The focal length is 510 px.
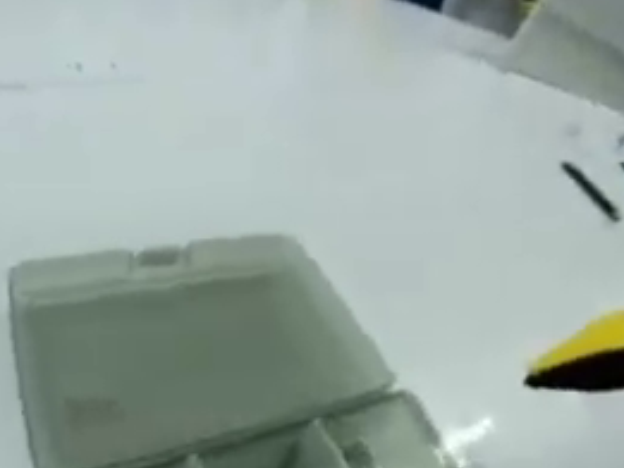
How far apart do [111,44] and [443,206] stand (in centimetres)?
39.4

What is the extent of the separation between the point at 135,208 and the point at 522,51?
100.6cm

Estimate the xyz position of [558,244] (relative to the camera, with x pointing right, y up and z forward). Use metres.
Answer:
(0.256, -0.005, 0.489)

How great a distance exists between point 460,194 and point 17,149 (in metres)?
0.398

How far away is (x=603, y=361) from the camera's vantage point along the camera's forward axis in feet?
0.536

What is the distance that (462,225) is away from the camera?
44.4cm

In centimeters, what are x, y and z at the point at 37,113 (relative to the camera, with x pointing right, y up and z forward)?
(-23.0, 10.8, 37.2)

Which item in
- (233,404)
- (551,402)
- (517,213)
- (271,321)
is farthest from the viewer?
(517,213)

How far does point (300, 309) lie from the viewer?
0.279m

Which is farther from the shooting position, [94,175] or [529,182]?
[529,182]

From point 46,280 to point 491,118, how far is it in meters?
0.662

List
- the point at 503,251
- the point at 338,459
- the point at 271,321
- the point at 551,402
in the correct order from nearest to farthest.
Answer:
the point at 338,459
the point at 271,321
the point at 551,402
the point at 503,251

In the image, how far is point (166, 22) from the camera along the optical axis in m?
0.593

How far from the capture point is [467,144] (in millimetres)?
597

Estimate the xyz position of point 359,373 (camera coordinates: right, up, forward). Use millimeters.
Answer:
(23, -68, 241)

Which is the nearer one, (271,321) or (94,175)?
(271,321)

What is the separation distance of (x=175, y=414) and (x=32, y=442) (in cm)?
6.8

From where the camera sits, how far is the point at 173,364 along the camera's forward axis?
231 millimetres

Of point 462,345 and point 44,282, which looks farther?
point 462,345

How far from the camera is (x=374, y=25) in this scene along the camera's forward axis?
0.895m

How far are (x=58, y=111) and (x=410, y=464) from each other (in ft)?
1.233

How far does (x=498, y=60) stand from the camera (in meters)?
1.105

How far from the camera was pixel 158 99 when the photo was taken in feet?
1.442
